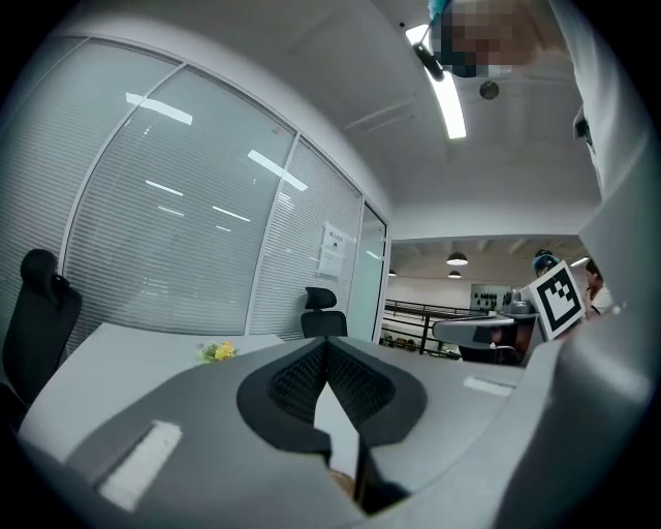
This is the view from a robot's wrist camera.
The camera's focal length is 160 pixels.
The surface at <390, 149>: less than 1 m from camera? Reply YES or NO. NO
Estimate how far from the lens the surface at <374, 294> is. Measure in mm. 2386 mm
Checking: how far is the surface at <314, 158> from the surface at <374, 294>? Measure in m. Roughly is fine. 2.04 m
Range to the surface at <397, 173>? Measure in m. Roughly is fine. 3.07 m
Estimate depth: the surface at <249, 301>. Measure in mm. 897 mm
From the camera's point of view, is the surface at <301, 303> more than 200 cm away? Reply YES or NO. NO
